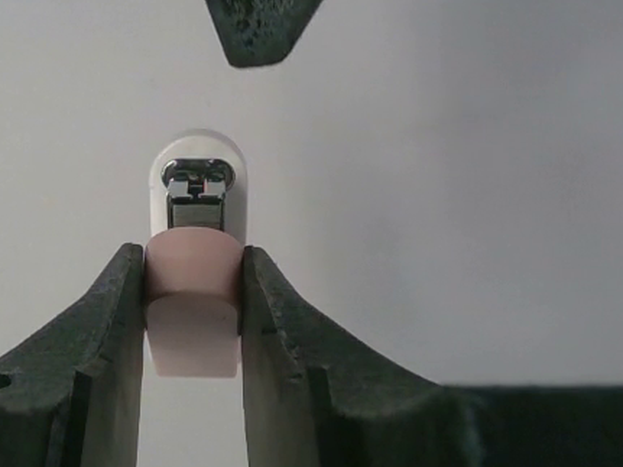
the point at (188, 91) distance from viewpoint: 32.4 centimeters.
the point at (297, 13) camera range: 11.5 centimeters.
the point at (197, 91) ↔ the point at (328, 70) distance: 7.7 centimeters.
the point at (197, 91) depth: 32.6 centimeters.
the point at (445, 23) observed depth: 37.8 centimeters.
